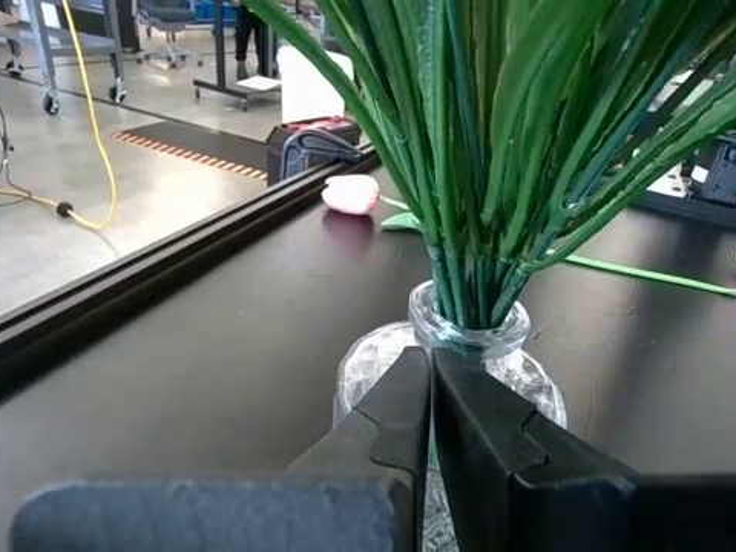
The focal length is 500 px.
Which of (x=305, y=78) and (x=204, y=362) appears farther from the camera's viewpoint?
(x=305, y=78)

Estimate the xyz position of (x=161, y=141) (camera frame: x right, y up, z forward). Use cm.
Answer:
(-127.7, 83.1, 312.4)

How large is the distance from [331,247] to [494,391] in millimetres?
304

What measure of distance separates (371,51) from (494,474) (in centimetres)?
7.2

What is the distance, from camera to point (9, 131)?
9.944 ft

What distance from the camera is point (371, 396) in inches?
3.10

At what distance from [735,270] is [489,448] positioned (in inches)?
18.01

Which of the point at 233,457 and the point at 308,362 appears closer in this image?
the point at 233,457

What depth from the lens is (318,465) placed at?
5.8 centimetres

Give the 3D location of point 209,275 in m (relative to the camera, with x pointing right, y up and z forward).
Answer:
(-0.104, 0.000, 0.330)

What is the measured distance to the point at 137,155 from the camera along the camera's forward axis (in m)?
2.895

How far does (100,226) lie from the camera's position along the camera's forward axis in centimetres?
214.5

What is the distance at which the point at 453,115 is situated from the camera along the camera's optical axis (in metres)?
0.088

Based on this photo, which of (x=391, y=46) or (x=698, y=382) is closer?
(x=391, y=46)

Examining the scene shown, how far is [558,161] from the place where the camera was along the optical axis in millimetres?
90

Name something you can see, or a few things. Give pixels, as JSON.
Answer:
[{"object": "clear vase", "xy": [376, 359]}]

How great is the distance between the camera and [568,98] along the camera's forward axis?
8.5 centimetres

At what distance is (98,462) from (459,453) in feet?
0.590
